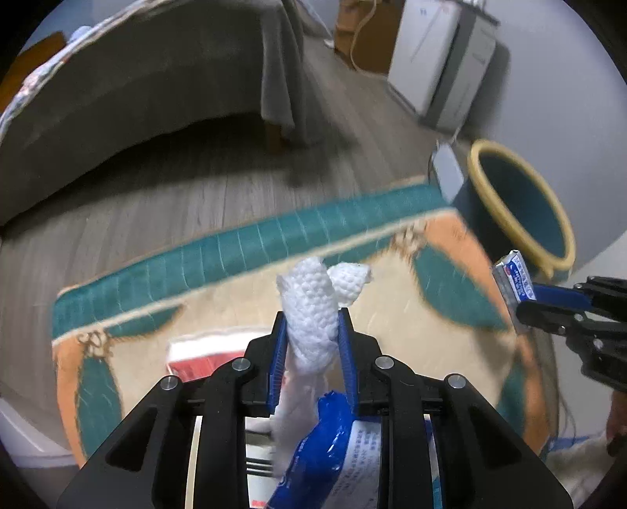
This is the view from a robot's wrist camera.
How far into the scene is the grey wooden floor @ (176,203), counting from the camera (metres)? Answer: Estimated at 0.52 metres.
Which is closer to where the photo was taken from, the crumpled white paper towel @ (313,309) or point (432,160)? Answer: That would be the crumpled white paper towel @ (313,309).
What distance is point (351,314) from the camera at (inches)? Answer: The camera is 8 inches from point (351,314).
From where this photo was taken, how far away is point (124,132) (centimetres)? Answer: About 42 centimetres.
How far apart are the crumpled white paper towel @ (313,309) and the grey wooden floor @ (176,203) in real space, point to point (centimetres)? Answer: About 56 centimetres.
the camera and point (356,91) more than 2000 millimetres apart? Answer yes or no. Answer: No
